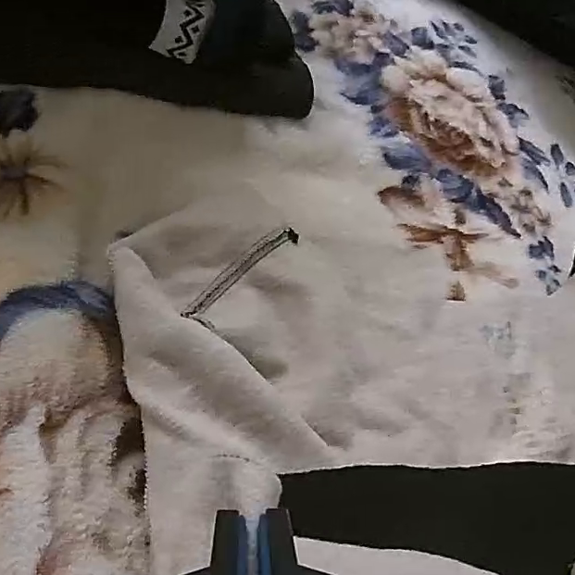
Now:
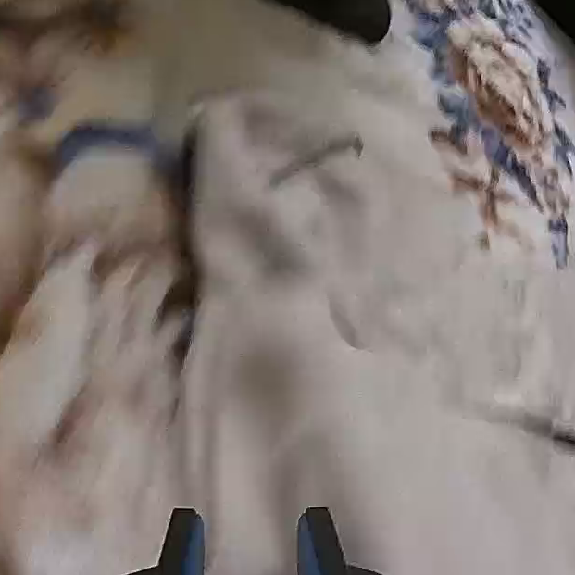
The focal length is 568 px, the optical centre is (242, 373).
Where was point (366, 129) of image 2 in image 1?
[303, 212]
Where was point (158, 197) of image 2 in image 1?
[95, 347]
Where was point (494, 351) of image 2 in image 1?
[486, 405]
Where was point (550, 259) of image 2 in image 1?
[537, 286]
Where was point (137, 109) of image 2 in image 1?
[63, 263]
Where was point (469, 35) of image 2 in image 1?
[407, 75]
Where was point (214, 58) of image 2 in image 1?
[132, 187]
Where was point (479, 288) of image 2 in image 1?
[457, 344]
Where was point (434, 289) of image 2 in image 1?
[406, 360]
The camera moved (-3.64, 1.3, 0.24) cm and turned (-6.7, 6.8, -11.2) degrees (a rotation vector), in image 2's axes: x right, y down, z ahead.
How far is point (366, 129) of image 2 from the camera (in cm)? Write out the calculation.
Same point in image 1: (303, 212)
Lens distortion: too large to triangulate
Depth by eye ≈ 21.2 cm
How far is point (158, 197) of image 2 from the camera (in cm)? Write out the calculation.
Same point in image 1: (95, 347)
Lens distortion: too large to triangulate
Depth by eye ≈ 16.1 cm
